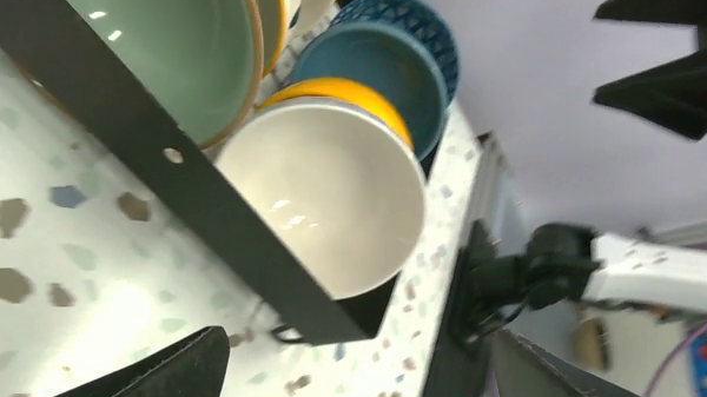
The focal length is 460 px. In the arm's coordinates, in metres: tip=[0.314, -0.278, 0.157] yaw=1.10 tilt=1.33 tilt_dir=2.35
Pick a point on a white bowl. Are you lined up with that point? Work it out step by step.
White bowl: at (323, 171)
Spot straight below the gripper: (133, 365)
Offset right in the image ~ 0.046 m
Offset up in the image ~ 0.104 m
Image right, in the arm's axes = (cos(yaw), sin(yaw)) = (cos(1.10), sin(1.10)) = (0.454, 0.891)
Image up, in the arm's axes = (-sin(yaw), cos(yaw)) = (-0.891, 0.454)
Move = offset right * image right + offset up * image up = 0.046 * (0.454, 0.891) + 0.104 * (-0.891, 0.454) = (-0.072, 0.088) m
New position = tip + move = (0.314, -0.278) + (-0.072, 0.088) = (0.242, -0.190) m
Distance to move = sqrt((-0.072)**2 + 0.088**2) = 0.114 m
Lined up (within 0.02 m)? 0.114 >= 0.02, so no
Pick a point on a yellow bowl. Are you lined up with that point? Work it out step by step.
Yellow bowl: at (347, 91)
Spot straight below the gripper: (133, 365)
Offset right in the image ~ 0.045 m
Offset up in the image ~ 0.148 m
Image right, in the arm's axes = (cos(yaw), sin(yaw)) = (cos(1.10), sin(1.10)) = (0.454, 0.891)
Image up, in the arm's axes = (-sin(yaw), cos(yaw)) = (-0.891, 0.454)
Move = offset right * image right + offset up * image up = 0.045 * (0.454, 0.891) + 0.148 * (-0.891, 0.454) = (-0.111, 0.107) m
New position = tip + move = (0.314, -0.278) + (-0.111, 0.107) = (0.203, -0.171) m
Distance to move = sqrt((-0.111)**2 + 0.107**2) = 0.154 m
Lined up (within 0.02 m)? 0.154 >= 0.02, so no
